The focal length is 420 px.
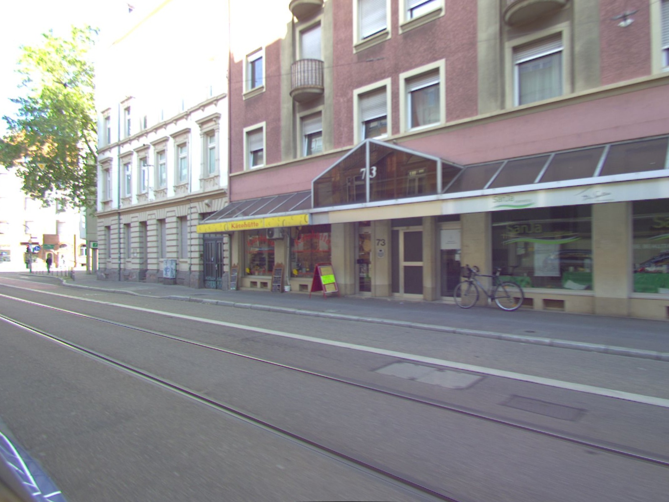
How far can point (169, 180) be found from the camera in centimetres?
2251

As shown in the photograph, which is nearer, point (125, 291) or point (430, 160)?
point (430, 160)

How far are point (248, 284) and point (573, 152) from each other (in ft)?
43.0

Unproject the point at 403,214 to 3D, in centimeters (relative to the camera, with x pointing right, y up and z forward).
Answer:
(177, 90, 1060)

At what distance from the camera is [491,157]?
10.5 metres

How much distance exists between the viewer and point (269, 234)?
638 inches

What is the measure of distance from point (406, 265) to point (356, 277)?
6.41ft

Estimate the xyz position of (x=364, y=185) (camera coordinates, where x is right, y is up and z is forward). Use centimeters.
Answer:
(98, 207, 1346)

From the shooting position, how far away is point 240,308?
1278 centimetres

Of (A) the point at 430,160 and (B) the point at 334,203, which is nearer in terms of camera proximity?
(A) the point at 430,160

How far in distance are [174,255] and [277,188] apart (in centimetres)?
871

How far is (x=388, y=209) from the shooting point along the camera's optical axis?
1099cm

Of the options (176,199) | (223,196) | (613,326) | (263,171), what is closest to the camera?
(613,326)

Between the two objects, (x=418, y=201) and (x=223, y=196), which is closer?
(x=418, y=201)

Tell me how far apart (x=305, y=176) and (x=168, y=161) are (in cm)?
1076

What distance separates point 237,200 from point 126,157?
1221 centimetres

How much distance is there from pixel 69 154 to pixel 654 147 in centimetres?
3575

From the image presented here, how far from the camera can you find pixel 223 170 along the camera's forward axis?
1887cm

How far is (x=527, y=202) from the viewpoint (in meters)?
8.56

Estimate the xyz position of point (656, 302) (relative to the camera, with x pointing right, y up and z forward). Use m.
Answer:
(6.65, -1.03, 8.39)

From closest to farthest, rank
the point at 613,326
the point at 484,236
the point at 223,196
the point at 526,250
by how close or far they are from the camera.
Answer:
the point at 613,326
the point at 484,236
the point at 526,250
the point at 223,196

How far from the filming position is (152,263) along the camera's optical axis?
23.8 metres

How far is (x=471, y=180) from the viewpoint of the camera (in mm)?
10486
